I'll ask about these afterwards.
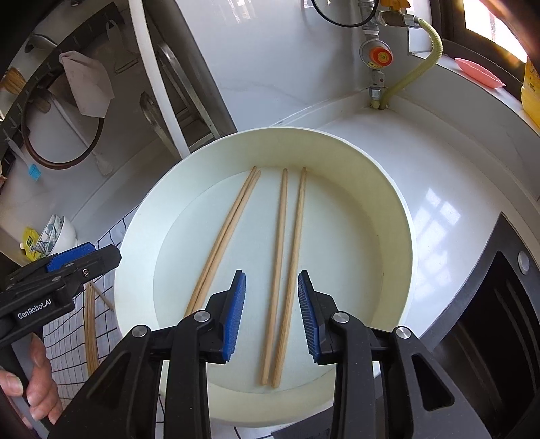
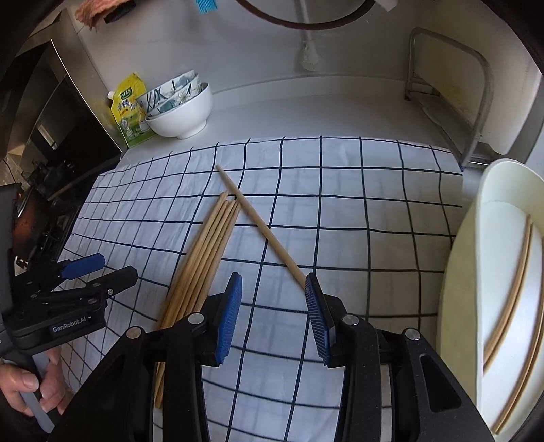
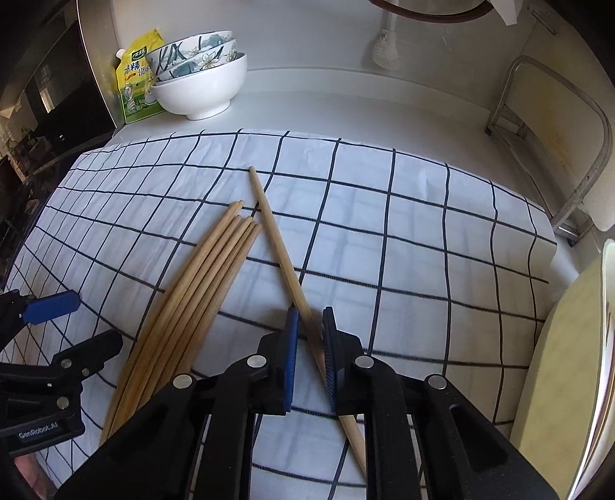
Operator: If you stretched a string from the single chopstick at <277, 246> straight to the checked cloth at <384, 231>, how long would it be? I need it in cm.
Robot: 7.4 cm
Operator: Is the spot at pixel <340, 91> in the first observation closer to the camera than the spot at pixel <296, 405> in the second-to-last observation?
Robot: No
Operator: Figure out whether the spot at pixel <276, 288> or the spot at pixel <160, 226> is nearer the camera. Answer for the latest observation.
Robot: The spot at pixel <276, 288>
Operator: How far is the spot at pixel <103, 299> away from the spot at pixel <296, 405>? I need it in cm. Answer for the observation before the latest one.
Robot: 16.5 cm
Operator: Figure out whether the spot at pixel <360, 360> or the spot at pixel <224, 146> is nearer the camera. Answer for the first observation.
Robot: The spot at pixel <360, 360>
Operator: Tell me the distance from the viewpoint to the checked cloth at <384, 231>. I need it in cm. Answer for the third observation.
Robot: 15.7 cm
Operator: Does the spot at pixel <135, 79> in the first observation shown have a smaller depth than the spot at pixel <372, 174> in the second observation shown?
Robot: No
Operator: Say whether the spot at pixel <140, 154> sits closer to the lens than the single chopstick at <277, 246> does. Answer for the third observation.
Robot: No
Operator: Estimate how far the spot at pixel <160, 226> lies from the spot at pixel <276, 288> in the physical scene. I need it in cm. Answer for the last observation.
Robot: 11.3 cm
